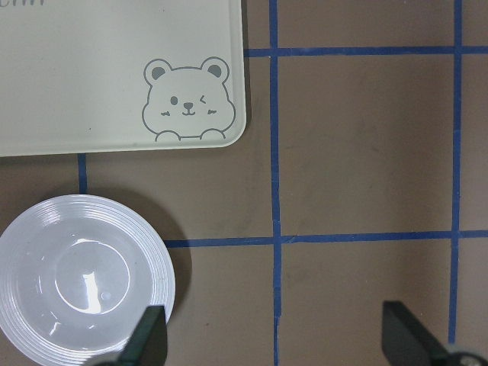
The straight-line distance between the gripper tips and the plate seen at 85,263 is 36.4 cm.
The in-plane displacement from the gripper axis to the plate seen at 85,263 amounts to 21.6 cm left and 7.6 cm down.
